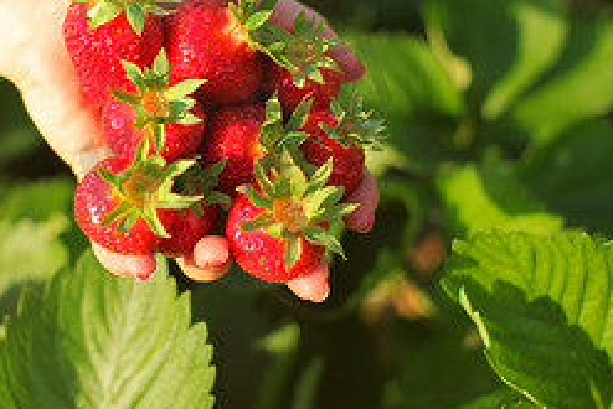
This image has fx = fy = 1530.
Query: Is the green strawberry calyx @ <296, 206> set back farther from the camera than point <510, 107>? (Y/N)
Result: N
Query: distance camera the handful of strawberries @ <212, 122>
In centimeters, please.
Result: about 41.3cm
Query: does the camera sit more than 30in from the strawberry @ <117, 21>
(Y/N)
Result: N
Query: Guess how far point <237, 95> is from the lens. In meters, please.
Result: about 0.421m
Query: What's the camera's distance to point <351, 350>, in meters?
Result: about 0.538m
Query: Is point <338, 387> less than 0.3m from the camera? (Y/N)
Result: N
